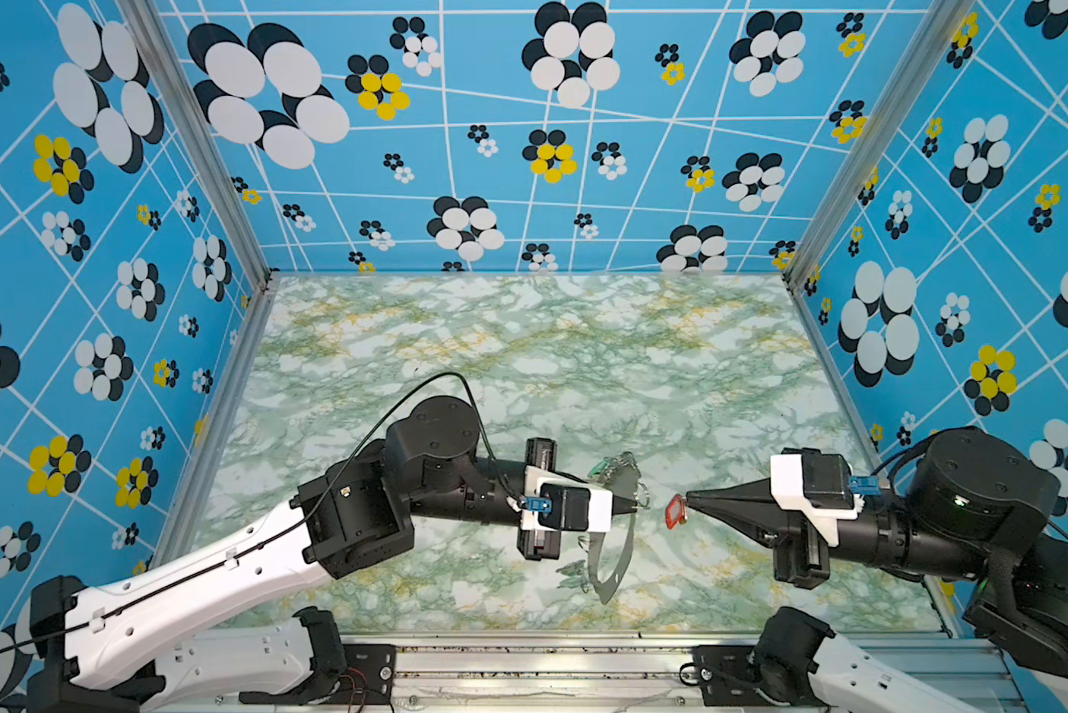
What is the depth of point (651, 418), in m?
1.00
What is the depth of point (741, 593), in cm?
81.7
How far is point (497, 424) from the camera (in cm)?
99.6
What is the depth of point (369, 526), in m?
0.45
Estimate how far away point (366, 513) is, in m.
0.46
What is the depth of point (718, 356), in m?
1.09
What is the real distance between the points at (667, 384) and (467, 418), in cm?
70.5
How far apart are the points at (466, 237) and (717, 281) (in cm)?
55.0
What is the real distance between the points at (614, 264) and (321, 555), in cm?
96.2
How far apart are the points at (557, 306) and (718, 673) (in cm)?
68.1
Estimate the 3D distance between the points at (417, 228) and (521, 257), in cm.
23.4
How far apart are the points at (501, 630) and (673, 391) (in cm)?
51.2
